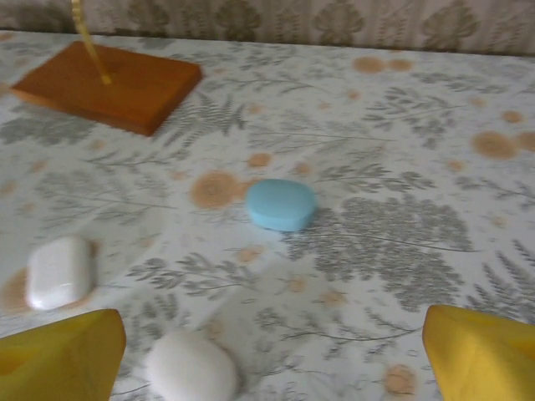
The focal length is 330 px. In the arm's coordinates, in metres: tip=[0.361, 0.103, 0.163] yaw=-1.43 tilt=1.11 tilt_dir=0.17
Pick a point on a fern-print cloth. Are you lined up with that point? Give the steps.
Fern-print cloth: pixel (411, 144)
Spot straight below the gripper: (288, 397)
Gap right in the picture ≈ 0.138 m
Gap up in the picture ≈ 0.221 m
Picture right, in the arm's axes = (cos(yaw), sin(yaw)) = (cos(-1.43), sin(-1.43)) = (0.140, -0.990)
Picture up, in the arm's axes = (-sin(yaw), cos(yaw)) = (0.990, 0.140)
Move = gap right × picture right + gap up × picture up = 0.138 × (0.140, -0.990) + 0.221 × (0.990, 0.140) = (0.238, -0.106) m
Target = tip + move = (0.361, 0.103) + (0.238, -0.106) = (0.599, -0.003) m
Length of the move = √(0.238² + (-0.106)²) = 0.261 m
Lined up (within 0.02 m)? 0.261 ≥ 0.02, so no
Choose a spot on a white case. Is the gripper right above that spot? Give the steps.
White case: pixel (60, 271)
Spot straight below the gripper: (288, 397)
Gap right in the picture ≈ -0.169 m
Gap up in the picture ≈ 0.084 m
Picture right, in the arm's axes = (cos(yaw), sin(yaw)) = (cos(-1.43), sin(-1.43)) = (0.140, -0.990)
Picture up, in the arm's axes = (-sin(yaw), cos(yaw)) = (0.990, 0.140)
Move = gap right × picture right + gap up × picture up = -0.169 × (0.140, -0.990) + 0.084 × (0.990, 0.140) = (0.059, 0.179) m
Target = tip + move = (0.361, 0.103) + (0.059, 0.179) = (0.420, 0.282) m
Length of the move = √(0.059² + 0.179²) = 0.188 m
Lined up (within 0.02 m)? 0.188 ≥ 0.02, so no
